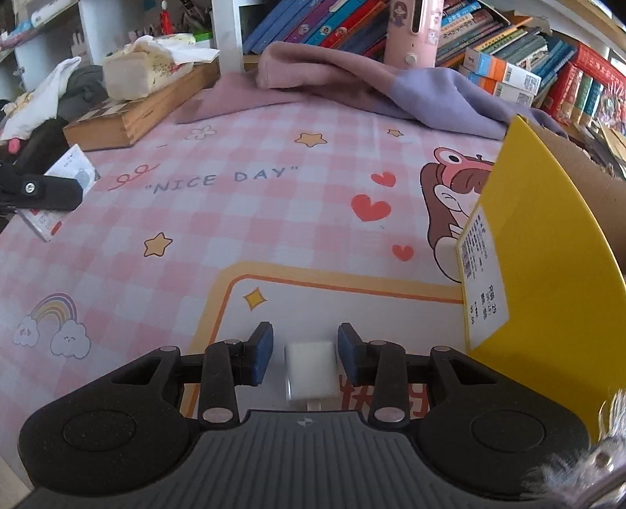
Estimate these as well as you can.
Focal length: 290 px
Given the charger at 311,372 and the spot at 138,214, return the one closer to the camera.
1) the spot at 138,214
2) the charger at 311,372

2)

Please tell me whether the yellow box at 548,274 or the spot at 142,66 is farther from the camera.
1) the spot at 142,66
2) the yellow box at 548,274

1)

Give me the depth of the spot at 381,167.
1) 0.276 m
2) 1.290 m
3) 0.596 m
4) 2.790 m

1)

Could you estimate how far the spot at 384,242 is from the camera?
1) 0.414 m
2) 0.057 m
3) 0.214 m
4) 0.111 m

3)

The spot at 379,175: how much farther than the spot at 540,245?
1) 0.092 m
2) 0.168 m

2)

